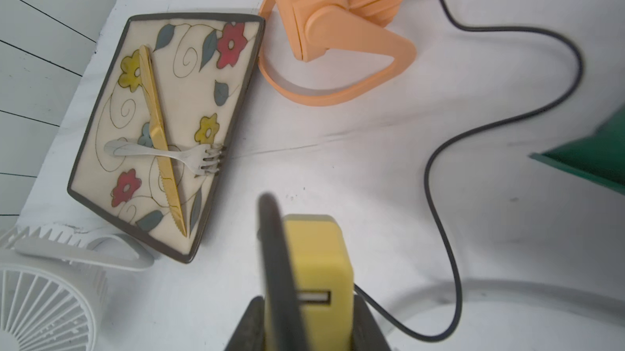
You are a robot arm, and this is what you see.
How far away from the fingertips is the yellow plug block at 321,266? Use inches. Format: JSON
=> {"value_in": 1.3}
